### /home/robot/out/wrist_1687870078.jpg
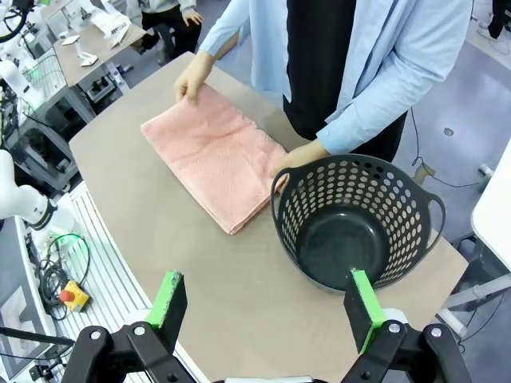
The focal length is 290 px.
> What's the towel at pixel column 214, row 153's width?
33.1 cm.
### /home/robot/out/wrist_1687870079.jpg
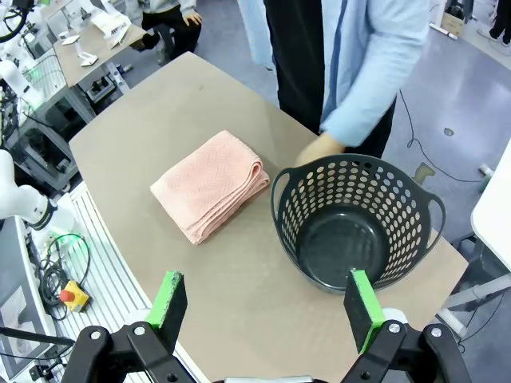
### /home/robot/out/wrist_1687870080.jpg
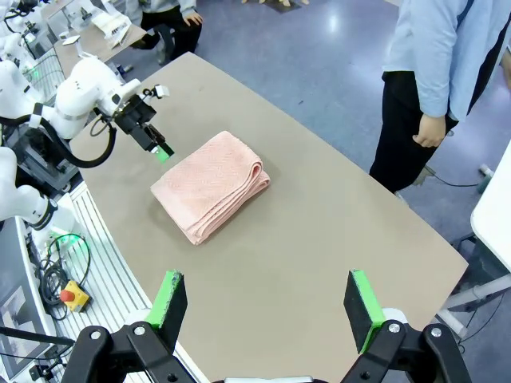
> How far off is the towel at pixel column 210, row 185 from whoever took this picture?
66.7 cm.
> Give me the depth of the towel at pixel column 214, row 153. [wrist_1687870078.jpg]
73.9 cm.
